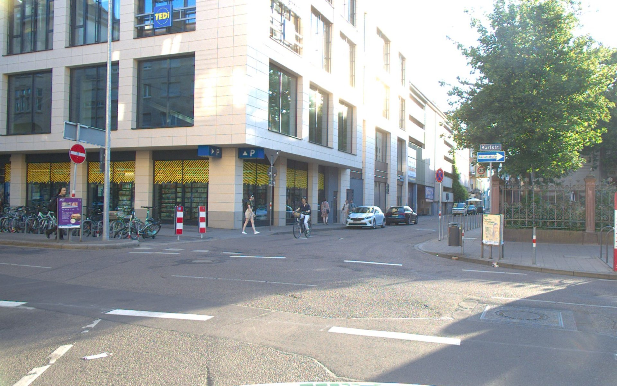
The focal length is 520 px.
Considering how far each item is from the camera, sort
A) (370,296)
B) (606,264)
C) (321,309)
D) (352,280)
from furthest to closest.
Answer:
1. (606,264)
2. (352,280)
3. (370,296)
4. (321,309)

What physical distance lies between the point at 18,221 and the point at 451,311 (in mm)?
17926

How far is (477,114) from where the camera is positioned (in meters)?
21.8

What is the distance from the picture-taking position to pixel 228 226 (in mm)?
25322

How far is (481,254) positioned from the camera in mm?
17204

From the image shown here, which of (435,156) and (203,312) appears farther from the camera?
(435,156)

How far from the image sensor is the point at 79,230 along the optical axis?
15.6 meters

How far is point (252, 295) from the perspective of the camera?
866 centimetres

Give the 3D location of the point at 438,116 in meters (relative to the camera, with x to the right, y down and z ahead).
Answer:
(18.70, -10.48, 77.76)

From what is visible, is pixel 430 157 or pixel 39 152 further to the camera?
pixel 430 157

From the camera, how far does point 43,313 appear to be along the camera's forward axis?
287 inches

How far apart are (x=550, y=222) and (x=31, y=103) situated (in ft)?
191

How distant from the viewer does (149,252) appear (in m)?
15.7

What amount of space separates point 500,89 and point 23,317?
715 inches

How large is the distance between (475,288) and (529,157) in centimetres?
1354

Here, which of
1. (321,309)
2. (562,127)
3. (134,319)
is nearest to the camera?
(134,319)

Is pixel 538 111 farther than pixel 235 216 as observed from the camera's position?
No

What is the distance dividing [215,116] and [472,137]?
456 inches

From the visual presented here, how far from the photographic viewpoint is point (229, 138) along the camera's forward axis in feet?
78.5

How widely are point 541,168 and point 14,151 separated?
27.5 m

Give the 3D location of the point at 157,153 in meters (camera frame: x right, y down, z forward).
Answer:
(-8.17, -1.80, 27.20)

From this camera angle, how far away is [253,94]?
24.1 meters

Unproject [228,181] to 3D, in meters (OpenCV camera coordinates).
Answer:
(-4.15, -0.41, 25.41)
